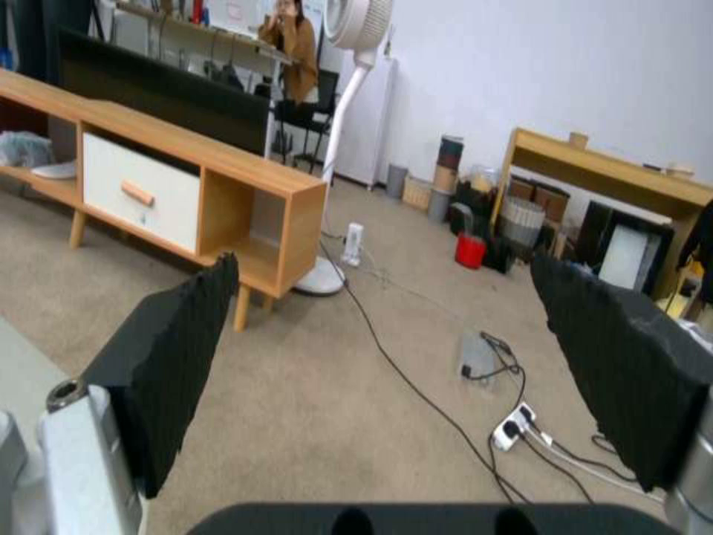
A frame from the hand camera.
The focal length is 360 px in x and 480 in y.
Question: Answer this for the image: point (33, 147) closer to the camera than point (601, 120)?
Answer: yes

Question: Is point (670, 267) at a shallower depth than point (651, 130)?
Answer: yes

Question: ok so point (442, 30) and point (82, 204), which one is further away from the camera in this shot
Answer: point (442, 30)

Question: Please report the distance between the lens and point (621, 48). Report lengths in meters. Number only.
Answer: 3.49

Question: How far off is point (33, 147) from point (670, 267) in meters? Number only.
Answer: 3.83

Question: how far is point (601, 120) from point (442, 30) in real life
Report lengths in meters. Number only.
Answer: 1.76

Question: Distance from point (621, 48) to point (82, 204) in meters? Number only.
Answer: 4.41

